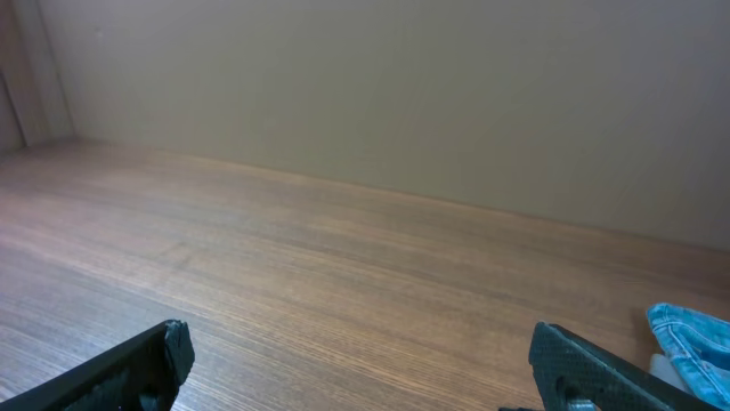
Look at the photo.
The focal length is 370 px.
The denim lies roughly 14.9 inches from the fingertips.
